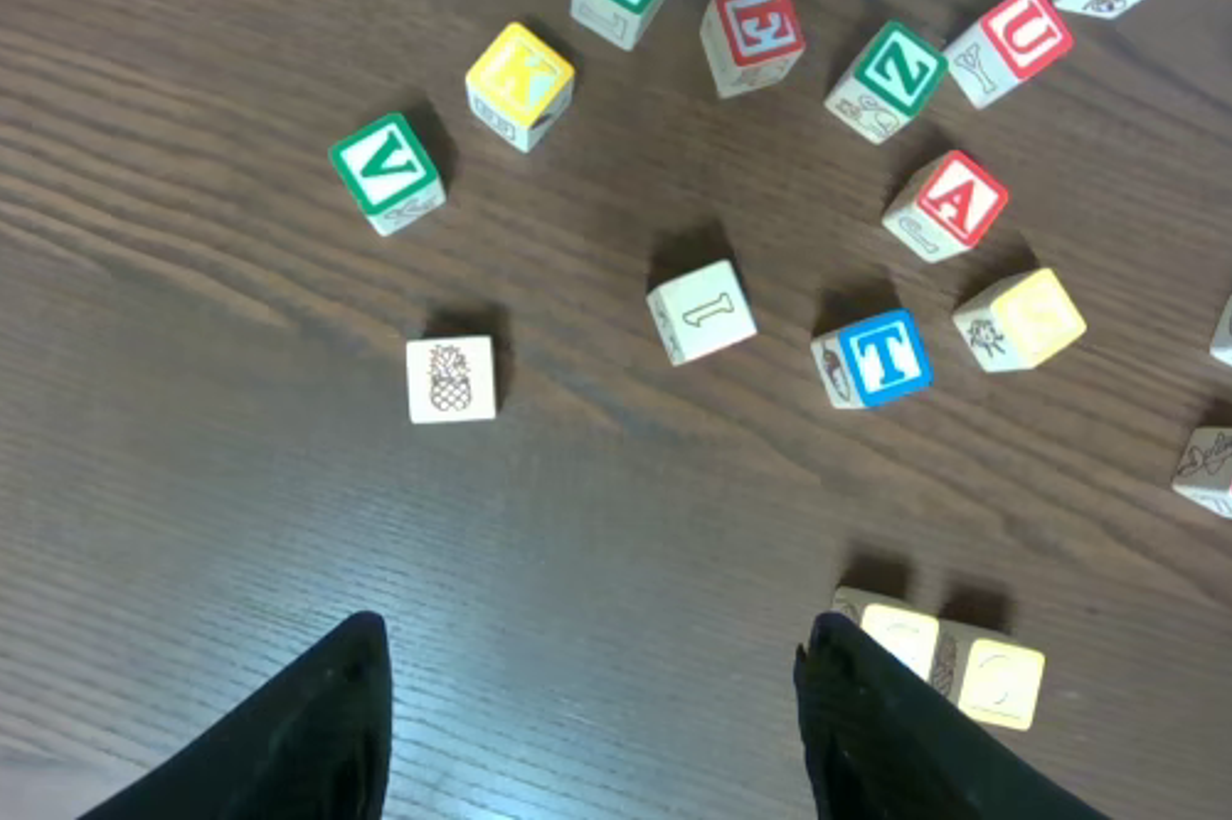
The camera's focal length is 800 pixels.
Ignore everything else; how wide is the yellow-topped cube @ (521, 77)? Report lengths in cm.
3.4 centimeters

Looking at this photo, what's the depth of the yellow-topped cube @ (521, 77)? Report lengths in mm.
Close to 296 millimeters.

